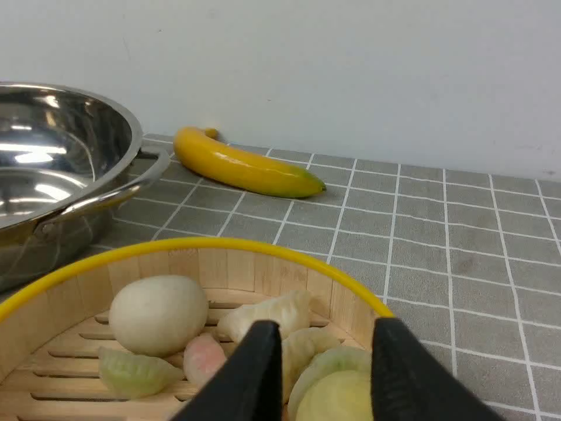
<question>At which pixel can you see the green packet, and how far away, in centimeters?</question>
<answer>There isn't a green packet in this view.</answer>
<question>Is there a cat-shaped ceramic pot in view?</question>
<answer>no</answer>
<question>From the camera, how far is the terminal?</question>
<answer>No terminal in view, so I can't say.</answer>
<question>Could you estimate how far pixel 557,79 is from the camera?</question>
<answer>about 46.0 cm</answer>
